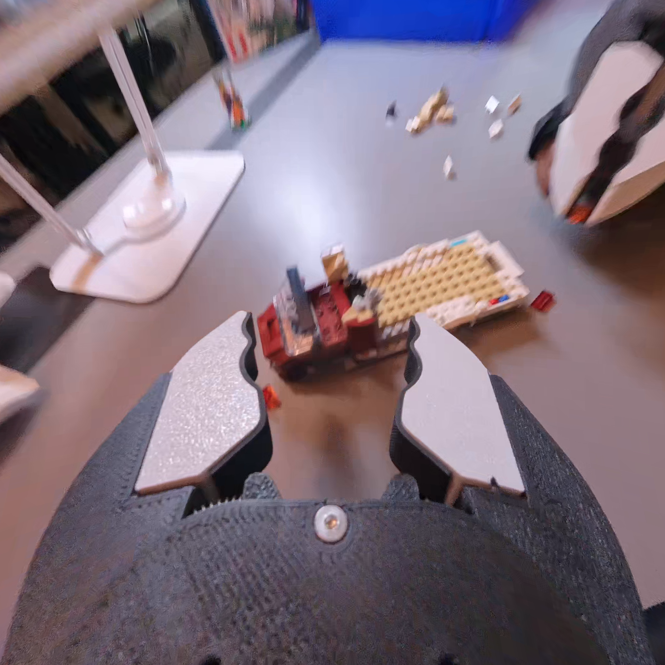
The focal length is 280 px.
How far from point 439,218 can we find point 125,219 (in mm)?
346

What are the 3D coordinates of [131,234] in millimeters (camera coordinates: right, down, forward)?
(-227, -111, 315)

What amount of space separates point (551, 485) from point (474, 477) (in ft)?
0.052

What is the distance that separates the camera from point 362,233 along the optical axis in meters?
0.264

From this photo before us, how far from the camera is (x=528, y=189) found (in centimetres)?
25.1

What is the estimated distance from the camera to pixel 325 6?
0.432 m

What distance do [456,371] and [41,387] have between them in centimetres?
34.2

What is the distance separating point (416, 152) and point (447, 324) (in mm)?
225

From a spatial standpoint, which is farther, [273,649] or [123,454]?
[123,454]

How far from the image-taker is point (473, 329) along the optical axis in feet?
0.661

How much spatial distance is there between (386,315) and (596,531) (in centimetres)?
15.4

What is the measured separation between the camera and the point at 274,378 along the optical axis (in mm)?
213

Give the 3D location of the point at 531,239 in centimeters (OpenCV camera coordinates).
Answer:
(16.2, -7.5, 22.7)

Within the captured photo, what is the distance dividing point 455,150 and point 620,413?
27.4 cm

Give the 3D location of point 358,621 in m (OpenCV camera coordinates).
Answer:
(0.004, 0.041, 0.040)

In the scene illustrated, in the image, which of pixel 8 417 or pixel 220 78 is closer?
pixel 8 417

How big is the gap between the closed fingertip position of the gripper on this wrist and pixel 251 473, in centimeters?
8.8

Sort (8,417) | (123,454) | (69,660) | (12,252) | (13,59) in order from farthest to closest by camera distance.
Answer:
(12,252) > (8,417) > (13,59) > (123,454) > (69,660)

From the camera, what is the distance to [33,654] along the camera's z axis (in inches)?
1.54

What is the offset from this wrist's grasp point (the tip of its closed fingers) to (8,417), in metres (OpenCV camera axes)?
(-0.278, 0.082, 0.096)

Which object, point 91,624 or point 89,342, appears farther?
point 89,342

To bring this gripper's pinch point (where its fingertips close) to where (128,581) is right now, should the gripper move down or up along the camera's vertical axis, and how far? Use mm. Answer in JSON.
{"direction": "down", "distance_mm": 47}

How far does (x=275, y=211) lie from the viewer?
0.302m

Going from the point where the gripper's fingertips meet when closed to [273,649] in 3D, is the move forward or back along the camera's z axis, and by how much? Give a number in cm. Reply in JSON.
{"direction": "back", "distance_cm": 10.7}

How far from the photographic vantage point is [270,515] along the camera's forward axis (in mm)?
51

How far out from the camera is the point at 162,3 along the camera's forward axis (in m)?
1.723

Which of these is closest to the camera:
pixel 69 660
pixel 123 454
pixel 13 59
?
pixel 69 660
